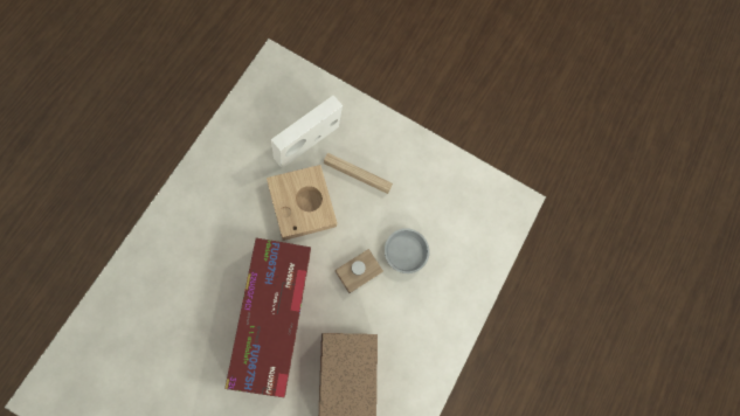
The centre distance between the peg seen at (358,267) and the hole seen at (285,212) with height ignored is 15.0 centimeters.
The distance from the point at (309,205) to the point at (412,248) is 18.9 centimeters.
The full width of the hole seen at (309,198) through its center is 4.4 centimeters.
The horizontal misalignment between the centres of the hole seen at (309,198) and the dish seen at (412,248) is 18.3 centimeters.
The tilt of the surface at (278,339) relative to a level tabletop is 0 deg.
